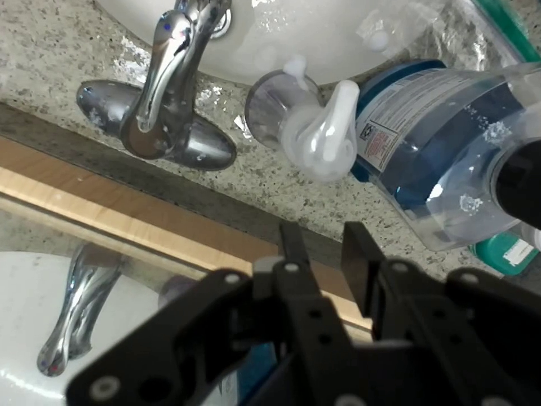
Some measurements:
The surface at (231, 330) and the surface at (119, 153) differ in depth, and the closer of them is the surface at (231, 330).
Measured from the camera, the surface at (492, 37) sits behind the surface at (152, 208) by 3.7in.
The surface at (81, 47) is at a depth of 14.6in.
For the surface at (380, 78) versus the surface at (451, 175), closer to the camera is the surface at (451, 175).
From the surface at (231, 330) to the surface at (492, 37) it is 16.6in.
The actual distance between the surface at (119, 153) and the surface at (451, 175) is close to 11.7in.
